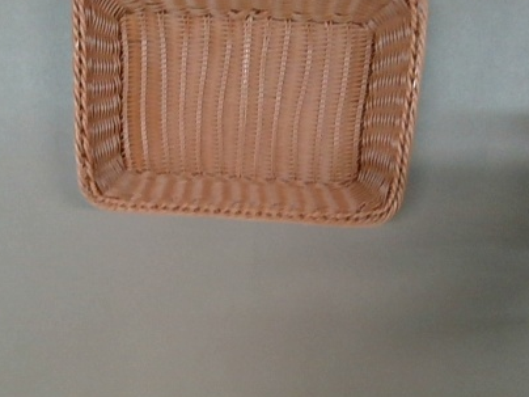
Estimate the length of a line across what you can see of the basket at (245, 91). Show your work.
True span ~ 34.2 cm
Edge pixels: (74, 79), (415, 102)
Span in pixels = sqrt((415 - 74)**2 + (102 - 79)**2) = 342 px
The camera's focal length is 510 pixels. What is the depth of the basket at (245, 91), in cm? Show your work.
Distance = focal length * true span / span in pixels = 510 * 34.2 / 342 = 51.0 cm
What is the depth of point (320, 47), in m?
0.55
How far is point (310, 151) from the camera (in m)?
0.58
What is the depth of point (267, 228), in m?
0.61
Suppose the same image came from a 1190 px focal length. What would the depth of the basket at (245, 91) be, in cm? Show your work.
Distance = focal length * true span / span in pixels = 1190 * 34.2 / 342 = 119.0 cm
